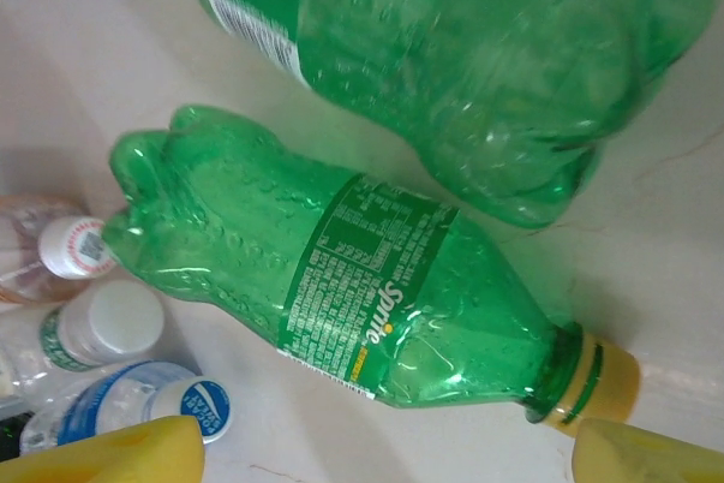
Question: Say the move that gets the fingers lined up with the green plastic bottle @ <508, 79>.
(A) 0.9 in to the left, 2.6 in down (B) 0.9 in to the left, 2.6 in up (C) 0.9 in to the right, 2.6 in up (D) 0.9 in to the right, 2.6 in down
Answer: C

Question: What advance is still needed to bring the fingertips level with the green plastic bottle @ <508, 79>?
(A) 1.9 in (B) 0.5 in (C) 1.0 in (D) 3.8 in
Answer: C

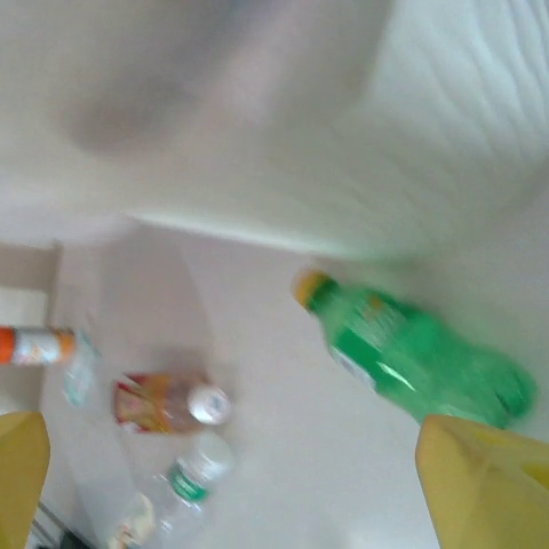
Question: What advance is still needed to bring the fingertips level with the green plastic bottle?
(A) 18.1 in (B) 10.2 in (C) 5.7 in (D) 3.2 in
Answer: C

